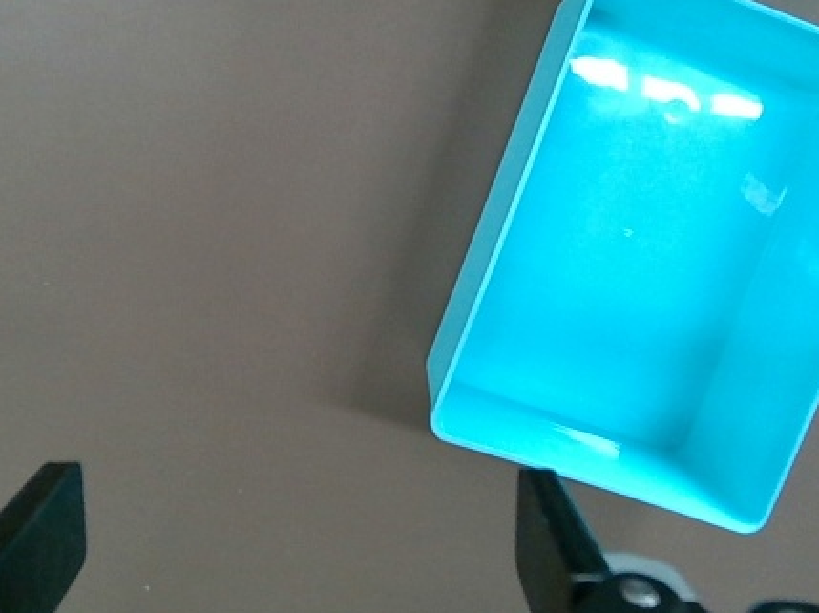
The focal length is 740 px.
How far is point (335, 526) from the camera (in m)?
0.579
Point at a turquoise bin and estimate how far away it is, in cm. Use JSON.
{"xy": [714, 155], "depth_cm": 55.7}
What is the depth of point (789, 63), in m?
0.512
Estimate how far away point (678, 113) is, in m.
0.551
